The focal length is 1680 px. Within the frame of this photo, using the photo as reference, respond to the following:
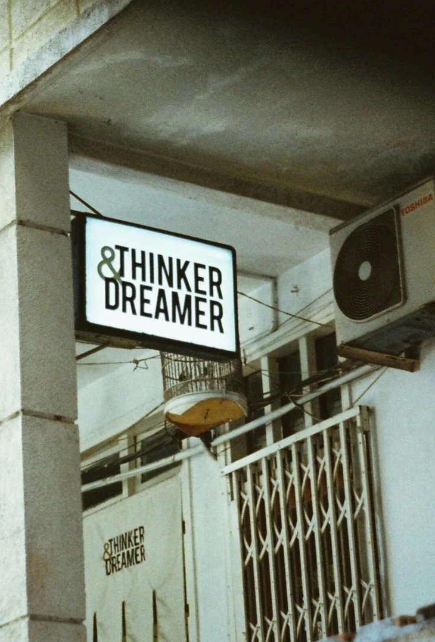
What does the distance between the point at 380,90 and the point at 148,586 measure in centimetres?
346

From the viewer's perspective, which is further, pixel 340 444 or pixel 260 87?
pixel 340 444

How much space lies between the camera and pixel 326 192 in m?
7.44

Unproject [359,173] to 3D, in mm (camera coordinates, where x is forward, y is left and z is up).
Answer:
(7259, -613, 638)

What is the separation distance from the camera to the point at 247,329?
28.2 ft

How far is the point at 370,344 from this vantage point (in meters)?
7.10

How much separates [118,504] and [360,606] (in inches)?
87.1

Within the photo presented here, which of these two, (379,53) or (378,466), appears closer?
(379,53)

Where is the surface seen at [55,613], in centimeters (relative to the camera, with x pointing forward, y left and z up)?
(588, 57, -103)

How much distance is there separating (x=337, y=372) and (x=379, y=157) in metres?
1.23

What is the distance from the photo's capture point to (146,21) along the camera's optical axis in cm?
595

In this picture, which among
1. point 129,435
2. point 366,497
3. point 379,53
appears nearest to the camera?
point 379,53

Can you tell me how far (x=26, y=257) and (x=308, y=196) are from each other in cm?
160

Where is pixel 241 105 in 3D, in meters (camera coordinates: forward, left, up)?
(6.60, -0.09, 0.85)

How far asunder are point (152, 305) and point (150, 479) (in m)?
2.59

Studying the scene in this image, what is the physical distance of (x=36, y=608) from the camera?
5841mm

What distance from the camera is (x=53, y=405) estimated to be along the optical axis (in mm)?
6191

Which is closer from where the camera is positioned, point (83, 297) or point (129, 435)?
point (83, 297)

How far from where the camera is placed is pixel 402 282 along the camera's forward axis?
6839 mm

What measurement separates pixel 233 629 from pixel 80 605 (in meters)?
2.31

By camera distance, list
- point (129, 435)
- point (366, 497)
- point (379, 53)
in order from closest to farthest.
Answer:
point (379, 53), point (366, 497), point (129, 435)

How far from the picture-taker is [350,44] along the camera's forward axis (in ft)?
20.3

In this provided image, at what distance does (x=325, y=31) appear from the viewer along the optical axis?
613 centimetres
